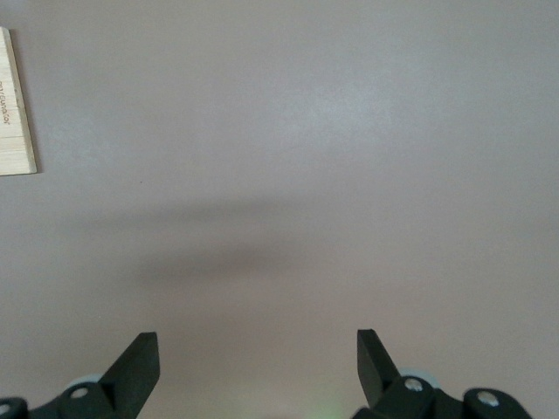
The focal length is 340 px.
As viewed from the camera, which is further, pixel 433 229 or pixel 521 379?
pixel 521 379

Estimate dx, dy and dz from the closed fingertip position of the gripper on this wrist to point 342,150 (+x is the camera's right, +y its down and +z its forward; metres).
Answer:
(0.116, -0.163, 0.416)

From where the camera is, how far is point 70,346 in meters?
0.663

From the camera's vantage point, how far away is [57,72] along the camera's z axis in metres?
0.565

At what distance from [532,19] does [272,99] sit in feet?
1.412

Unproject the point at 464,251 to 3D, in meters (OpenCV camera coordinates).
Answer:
(0.330, 0.074, 0.608)

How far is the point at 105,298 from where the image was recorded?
642 mm

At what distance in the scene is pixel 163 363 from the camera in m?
0.665

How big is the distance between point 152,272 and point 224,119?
31.3 centimetres

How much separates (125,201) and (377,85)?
1.583 ft

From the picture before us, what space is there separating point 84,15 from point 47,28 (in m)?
0.066

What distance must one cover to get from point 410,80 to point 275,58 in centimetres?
22.5

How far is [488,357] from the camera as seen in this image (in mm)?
646

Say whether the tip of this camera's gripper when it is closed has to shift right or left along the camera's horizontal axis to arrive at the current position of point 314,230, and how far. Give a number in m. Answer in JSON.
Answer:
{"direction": "right", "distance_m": 0.069}

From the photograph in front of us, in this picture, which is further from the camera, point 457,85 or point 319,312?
point 319,312

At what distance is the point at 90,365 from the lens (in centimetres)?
67.0

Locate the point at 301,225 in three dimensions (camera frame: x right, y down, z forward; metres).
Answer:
(0.036, 0.026, 0.606)

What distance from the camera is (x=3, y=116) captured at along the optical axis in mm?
558

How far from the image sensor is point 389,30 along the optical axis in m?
0.541

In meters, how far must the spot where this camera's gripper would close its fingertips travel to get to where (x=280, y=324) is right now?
0.505

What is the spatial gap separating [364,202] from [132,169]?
414 mm

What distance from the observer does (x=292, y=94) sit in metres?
0.564

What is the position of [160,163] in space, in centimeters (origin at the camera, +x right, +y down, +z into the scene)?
(-21.3, -8.3, 59.1)

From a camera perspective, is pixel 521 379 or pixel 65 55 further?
pixel 521 379

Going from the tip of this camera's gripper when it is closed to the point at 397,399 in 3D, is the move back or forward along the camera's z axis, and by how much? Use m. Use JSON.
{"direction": "back", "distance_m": 0.064}
